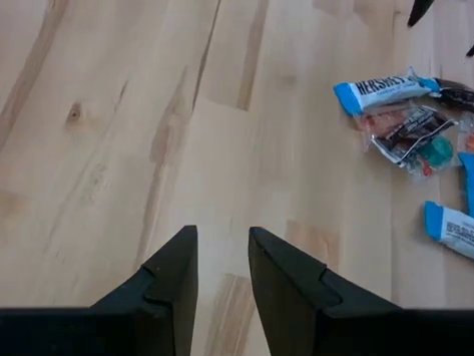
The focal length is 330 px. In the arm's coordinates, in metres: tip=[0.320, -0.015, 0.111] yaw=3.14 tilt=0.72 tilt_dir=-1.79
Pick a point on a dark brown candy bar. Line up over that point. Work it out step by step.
Dark brown candy bar: pixel (460, 98)
Spot straight below the gripper: (179, 271)
Gap right in the image: about 0.253 m
Gap up in the image: about 0.151 m
Image right, in the arm's axes = (cos(yaw), sin(yaw)) = (cos(3.14), sin(3.14)) = (-1.000, 0.002)
Image up, in the arm's axes = (-sin(yaw), cos(yaw)) = (-0.002, -1.000)
Move = gap right * image right + gap up * image up = 0.253 * (-1.000, 0.002) + 0.151 * (-0.002, -1.000) = (-0.253, -0.150) m
New position = tip + move = (0.320, -0.015) + (-0.253, -0.150) = (0.067, -0.165) m
Length of the move = sqrt((-0.253)^2 + (-0.150)^2) = 0.294 m
Lined up before moving (within 0.02 m)? 0.294 >= 0.02, so no
